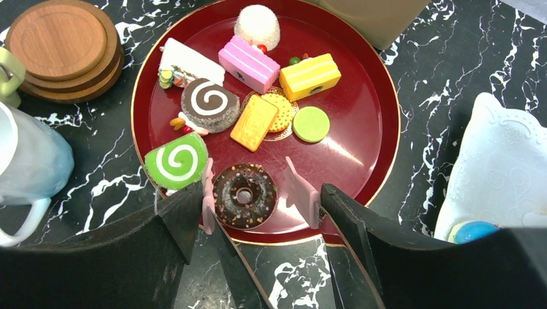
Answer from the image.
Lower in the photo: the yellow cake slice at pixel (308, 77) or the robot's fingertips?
In the photo, the robot's fingertips appear lower than the yellow cake slice at pixel (308, 77).

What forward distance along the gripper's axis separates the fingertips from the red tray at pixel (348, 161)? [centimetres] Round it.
Roughly 13 centimetres.

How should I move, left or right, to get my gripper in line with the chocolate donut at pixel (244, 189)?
Should be left.

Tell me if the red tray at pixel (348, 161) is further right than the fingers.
yes

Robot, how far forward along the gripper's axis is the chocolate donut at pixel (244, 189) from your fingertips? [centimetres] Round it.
Something like 8 centimetres.

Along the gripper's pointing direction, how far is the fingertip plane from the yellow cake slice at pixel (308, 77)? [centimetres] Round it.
19 centimetres more.

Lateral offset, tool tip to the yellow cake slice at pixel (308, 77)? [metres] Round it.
From here, 0.05 metres right.

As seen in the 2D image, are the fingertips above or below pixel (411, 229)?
The fingertips appear above pixel (411, 229) in the 2D image.

